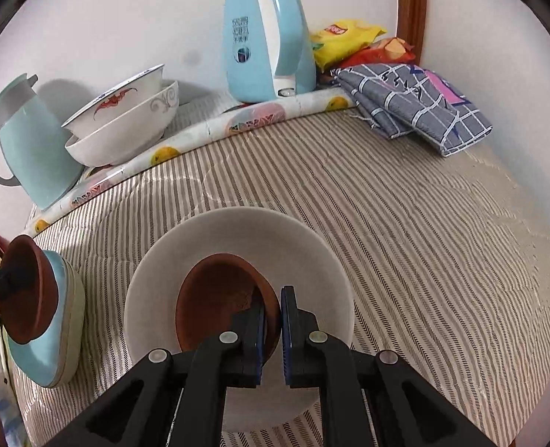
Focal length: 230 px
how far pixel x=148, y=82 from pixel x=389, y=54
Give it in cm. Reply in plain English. ~37.9 cm
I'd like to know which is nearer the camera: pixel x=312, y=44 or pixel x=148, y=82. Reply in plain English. pixel x=148, y=82
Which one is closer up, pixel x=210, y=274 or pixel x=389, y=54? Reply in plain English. Pixel x=210, y=274, I think.
